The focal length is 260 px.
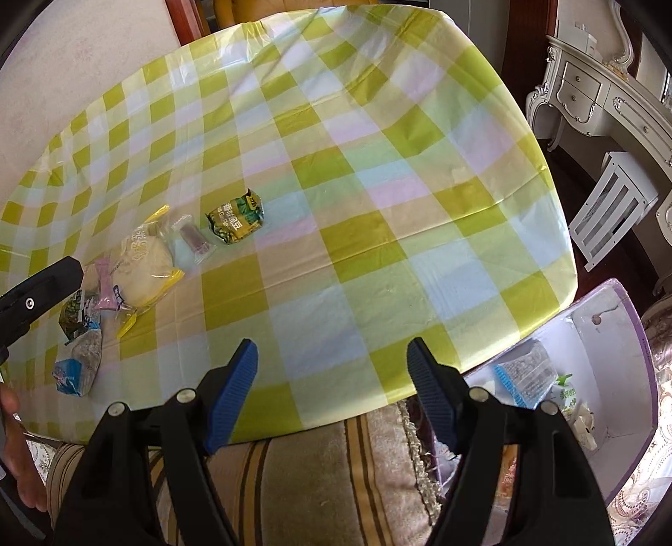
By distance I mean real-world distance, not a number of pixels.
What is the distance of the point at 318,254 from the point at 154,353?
0.170 metres

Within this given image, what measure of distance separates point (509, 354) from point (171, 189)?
0.479 metres

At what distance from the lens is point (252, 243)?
224 millimetres

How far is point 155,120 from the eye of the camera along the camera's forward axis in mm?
356

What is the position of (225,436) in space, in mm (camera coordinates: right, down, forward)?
(-36, 54, 69)

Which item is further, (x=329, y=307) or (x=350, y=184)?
(x=350, y=184)

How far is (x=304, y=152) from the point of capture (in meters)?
0.280

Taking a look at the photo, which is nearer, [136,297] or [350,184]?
[136,297]

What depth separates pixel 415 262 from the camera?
0.197 m

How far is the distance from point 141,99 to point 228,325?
533 millimetres

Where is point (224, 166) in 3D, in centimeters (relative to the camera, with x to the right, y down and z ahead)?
(-14.1, -13.6, 29.3)

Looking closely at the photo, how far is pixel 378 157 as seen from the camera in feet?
0.853

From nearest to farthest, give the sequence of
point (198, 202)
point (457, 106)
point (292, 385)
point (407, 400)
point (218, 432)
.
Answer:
point (218, 432)
point (292, 385)
point (407, 400)
point (457, 106)
point (198, 202)

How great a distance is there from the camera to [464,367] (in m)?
0.158

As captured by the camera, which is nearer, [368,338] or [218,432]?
[218,432]

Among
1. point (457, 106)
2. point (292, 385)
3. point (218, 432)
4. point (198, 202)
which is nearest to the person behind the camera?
point (218, 432)

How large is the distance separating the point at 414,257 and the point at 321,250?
0.074 meters

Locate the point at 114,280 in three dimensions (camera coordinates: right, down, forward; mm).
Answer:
(-203, 6, 177)

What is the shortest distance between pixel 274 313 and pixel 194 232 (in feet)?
0.394

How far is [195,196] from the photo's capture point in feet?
0.890

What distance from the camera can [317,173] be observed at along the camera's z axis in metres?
0.260

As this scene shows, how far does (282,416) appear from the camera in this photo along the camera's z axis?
153mm

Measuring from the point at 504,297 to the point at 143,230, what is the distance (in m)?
0.320
